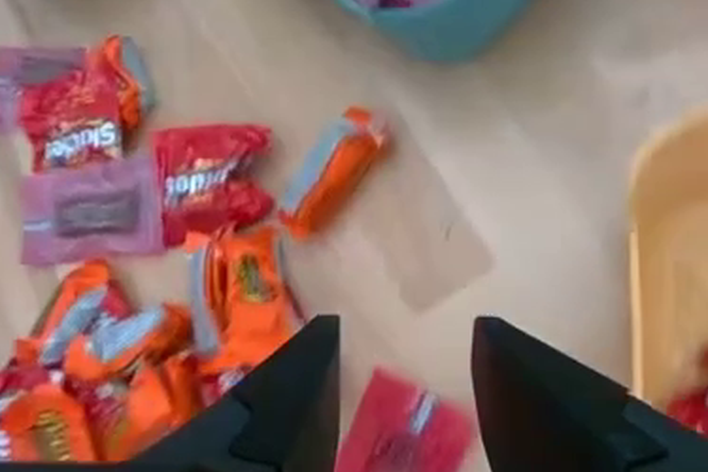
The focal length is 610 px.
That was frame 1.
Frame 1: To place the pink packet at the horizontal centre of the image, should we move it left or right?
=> Right
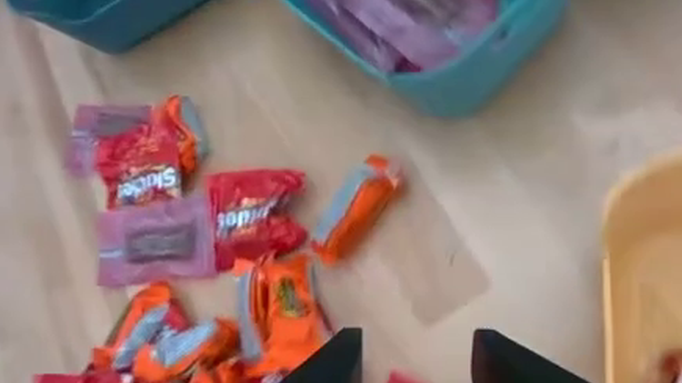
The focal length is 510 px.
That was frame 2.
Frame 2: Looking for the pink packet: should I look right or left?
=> Left
